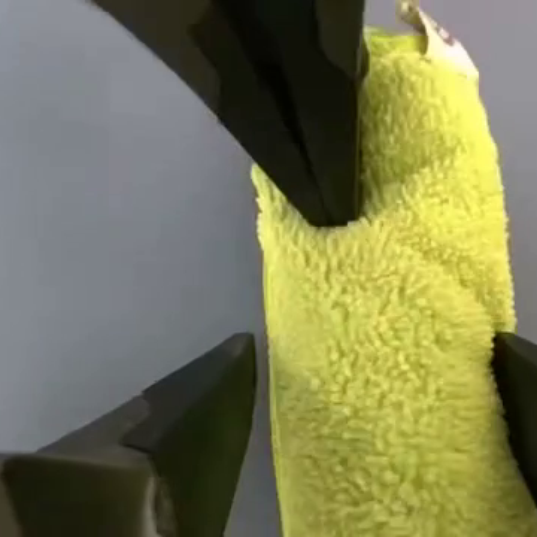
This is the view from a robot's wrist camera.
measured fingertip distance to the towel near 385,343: 10 millimetres.
